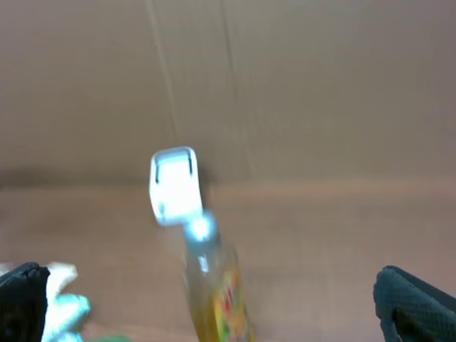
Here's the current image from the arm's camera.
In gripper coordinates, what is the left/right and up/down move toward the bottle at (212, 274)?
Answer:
0.007 m to the left, then 0.135 m down
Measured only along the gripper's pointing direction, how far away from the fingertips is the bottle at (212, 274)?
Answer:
0.143 m
